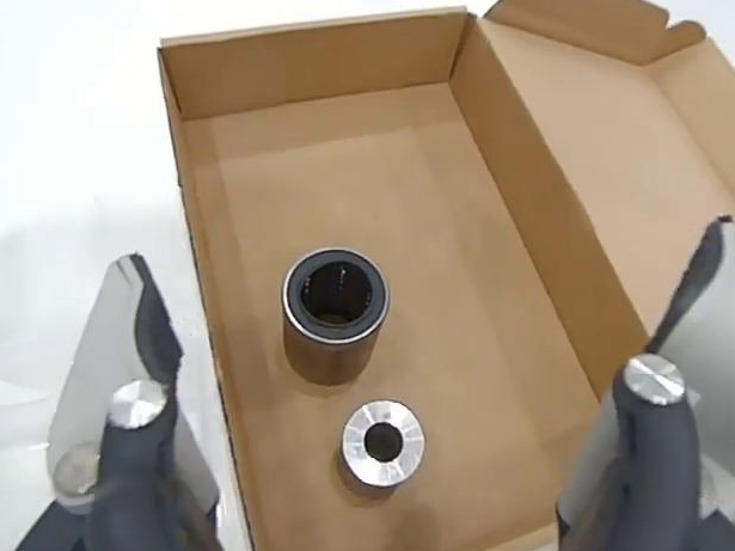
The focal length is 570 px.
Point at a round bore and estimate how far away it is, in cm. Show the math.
Pixel: (383, 436)
Edge pixels: (383, 400), (383, 488)
Size in the image = 488 - 400 = 88 px
True size ≈ 3.8 cm
Distance from the camera = focal length × true size / size in the image = 570 × 3.8 / 88 = 24.6 cm
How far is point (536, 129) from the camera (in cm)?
35.3
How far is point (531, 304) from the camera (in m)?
0.363
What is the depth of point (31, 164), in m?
0.365
